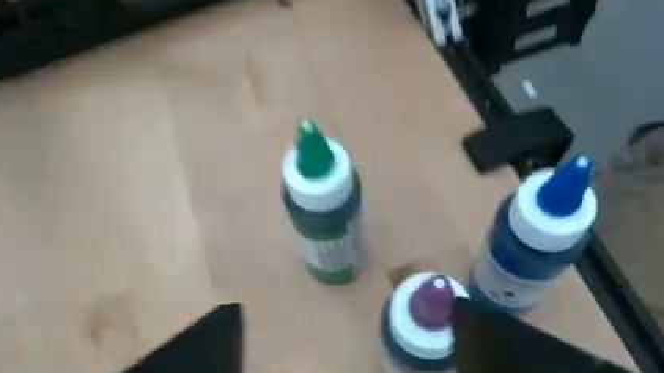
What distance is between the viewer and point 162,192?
0.310 m

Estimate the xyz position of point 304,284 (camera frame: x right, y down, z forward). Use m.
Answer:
(-0.015, 0.053, 0.271)

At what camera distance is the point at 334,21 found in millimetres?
368

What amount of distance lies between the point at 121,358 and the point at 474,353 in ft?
0.732

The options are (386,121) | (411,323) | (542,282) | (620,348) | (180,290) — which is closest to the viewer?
(411,323)

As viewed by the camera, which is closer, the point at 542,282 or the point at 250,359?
the point at 542,282

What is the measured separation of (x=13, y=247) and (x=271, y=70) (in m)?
0.201

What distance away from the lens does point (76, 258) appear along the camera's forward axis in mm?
292

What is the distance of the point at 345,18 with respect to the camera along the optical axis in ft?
1.211

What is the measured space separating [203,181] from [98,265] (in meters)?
0.079

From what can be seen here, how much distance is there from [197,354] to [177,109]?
291mm

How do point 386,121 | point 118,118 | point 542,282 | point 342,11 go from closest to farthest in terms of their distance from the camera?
point 542,282 → point 386,121 → point 118,118 → point 342,11

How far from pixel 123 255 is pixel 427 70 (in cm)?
22.1

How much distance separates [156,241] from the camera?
0.293 metres

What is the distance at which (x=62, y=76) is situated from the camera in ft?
1.214

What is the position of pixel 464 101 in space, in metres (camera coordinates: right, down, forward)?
(0.080, -0.051, 0.322)

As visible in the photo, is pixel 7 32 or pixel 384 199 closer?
pixel 384 199

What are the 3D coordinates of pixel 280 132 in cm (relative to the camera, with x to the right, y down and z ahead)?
(-3.3, -3.3, 32.4)

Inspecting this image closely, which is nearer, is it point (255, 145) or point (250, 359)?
point (250, 359)

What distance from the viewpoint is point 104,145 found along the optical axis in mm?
333

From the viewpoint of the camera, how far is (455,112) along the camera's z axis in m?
0.319

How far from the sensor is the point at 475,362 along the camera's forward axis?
3.70 inches

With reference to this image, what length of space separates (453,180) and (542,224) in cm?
11.6
